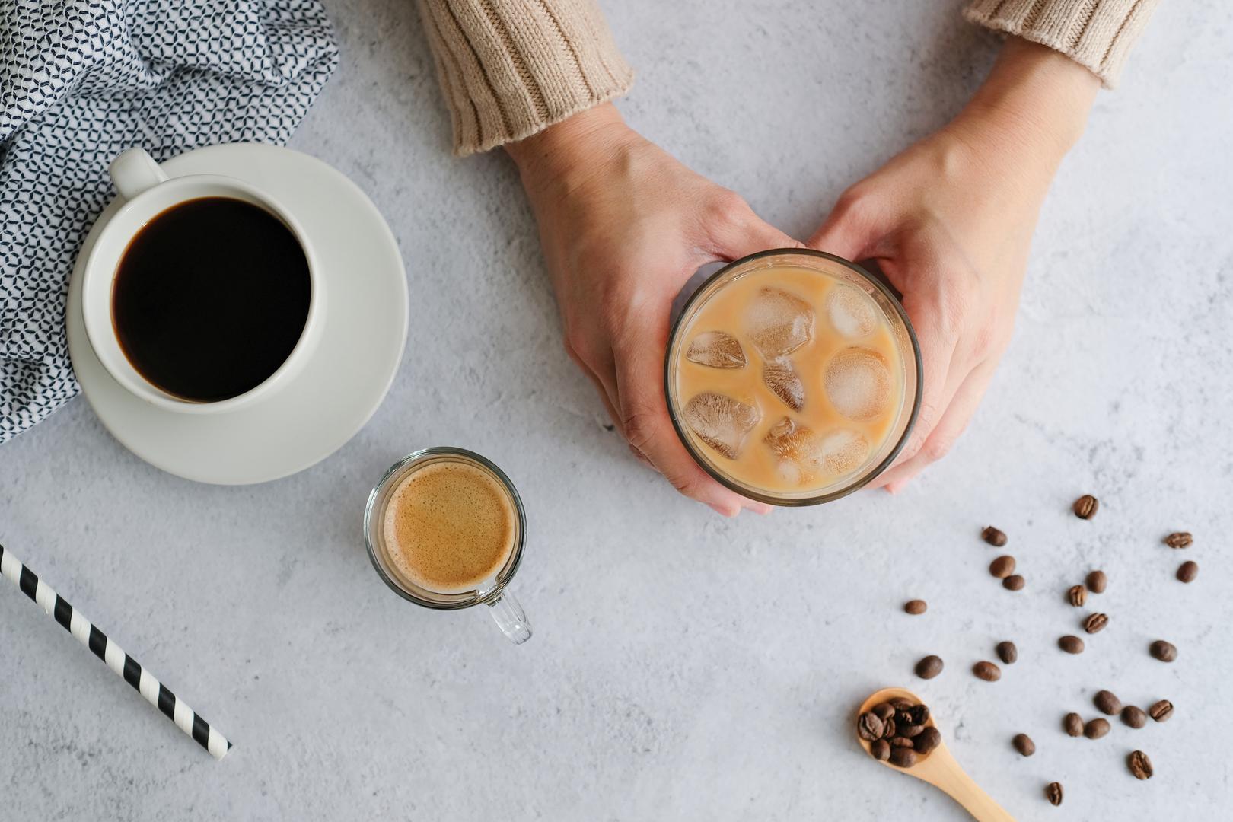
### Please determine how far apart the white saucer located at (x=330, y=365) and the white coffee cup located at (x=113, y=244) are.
Between the white saucer located at (x=330, y=365) and the white coffee cup located at (x=113, y=244), the distance is 9.9 cm.

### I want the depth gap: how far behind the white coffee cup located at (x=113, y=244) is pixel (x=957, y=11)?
Depth-wise, pixel (x=957, y=11) exceeds the white coffee cup located at (x=113, y=244) by 8.3 cm.

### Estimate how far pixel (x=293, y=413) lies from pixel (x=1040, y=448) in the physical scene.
Between pixel (x=1040, y=448) and pixel (x=293, y=413), the distance is 35.2 cm.

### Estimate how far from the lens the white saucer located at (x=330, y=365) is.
The range from the camera to the white saucer located at (x=330, y=365) is 49.9 cm.

